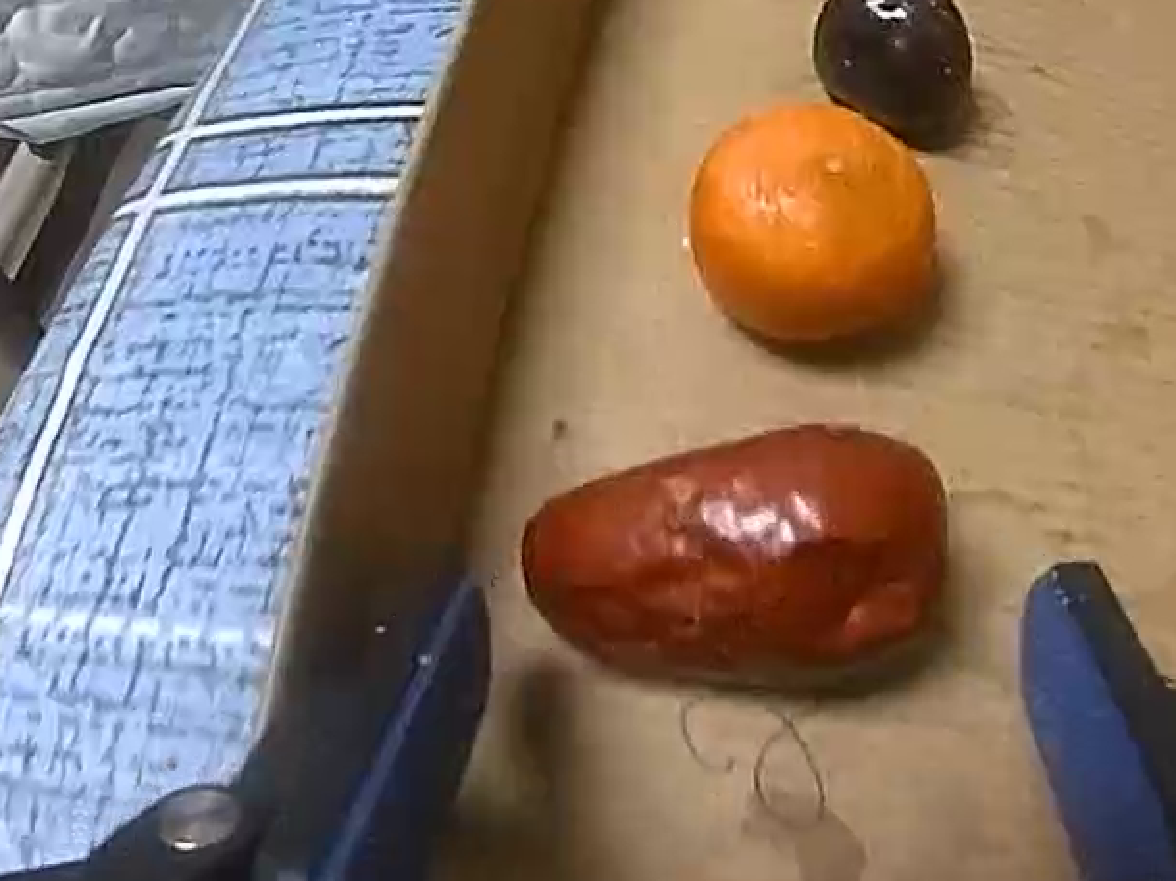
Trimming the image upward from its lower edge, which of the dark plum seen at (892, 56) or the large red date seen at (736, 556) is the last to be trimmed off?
the dark plum
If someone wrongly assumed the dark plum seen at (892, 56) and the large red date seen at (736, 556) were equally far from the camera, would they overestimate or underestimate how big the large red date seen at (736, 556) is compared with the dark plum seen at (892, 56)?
overestimate
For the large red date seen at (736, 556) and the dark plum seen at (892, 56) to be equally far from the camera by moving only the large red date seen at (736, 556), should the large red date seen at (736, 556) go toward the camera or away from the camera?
away from the camera
